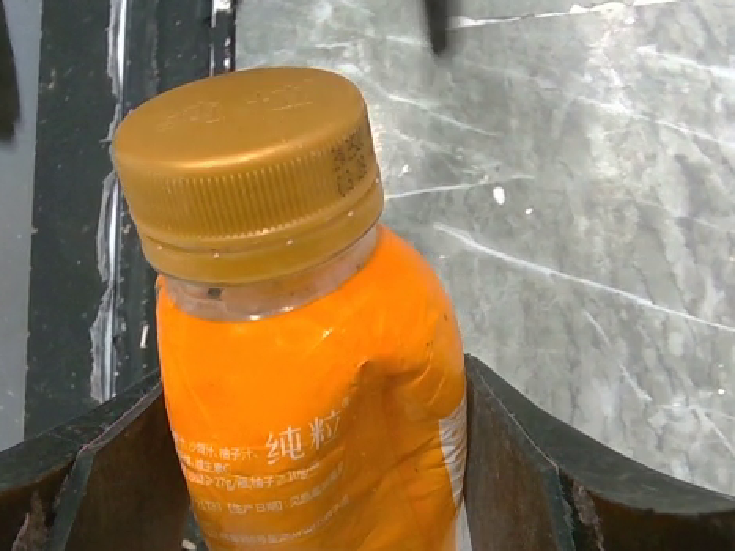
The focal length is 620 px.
please estimate depth for the spot at (506, 517)
(A) 0.157 meters
(B) 0.260 meters
(C) 0.095 meters
C
Estimate the distance between the camera and the spot at (710, 128).
(A) 0.484 meters
(B) 0.269 meters
B
Which is at less depth: the spot at (507, 391) or the spot at (589, 155)?
(A) the spot at (589, 155)
(B) the spot at (507, 391)
B
What distance is the spot at (101, 236) from the camera at?
(A) 1.343 meters
(B) 0.661 meters
(C) 0.325 meters
C
Looking at this photo, what's the depth of the spot at (679, 114)?
(A) 0.445 meters
(B) 0.272 meters
(C) 0.729 meters
B
Depth estimate for the spot at (318, 52), please.
(A) 0.315 meters
(B) 0.575 meters
A
how far the spot at (101, 236) from the spot at (318, 52)
(A) 0.103 meters
(B) 0.217 meters
(C) 0.071 meters
(D) 0.149 meters
D
